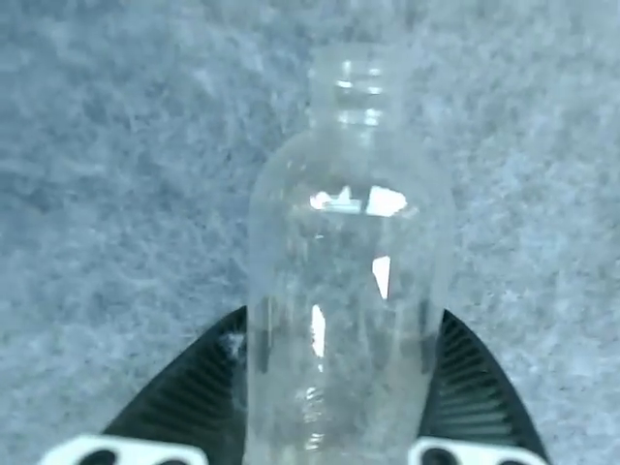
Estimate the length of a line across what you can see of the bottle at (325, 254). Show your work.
Actual size ≈ 5.1 cm
Opposite edges: (249, 253), (451, 256)
Size in the image = √((451 - 249)² + (256 - 253)²) = 202 px
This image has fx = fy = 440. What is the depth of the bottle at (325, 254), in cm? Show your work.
Depth = focal length · actual size / size in the image = 440 · 5.1 / 202 = 11.1 cm
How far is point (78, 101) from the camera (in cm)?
9.8
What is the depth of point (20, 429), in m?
0.12
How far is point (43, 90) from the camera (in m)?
0.10
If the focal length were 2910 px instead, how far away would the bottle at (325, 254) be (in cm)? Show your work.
Depth = focal length · actual size / size in the image = 2910 · 5.1 / 202 = 73.5 cm
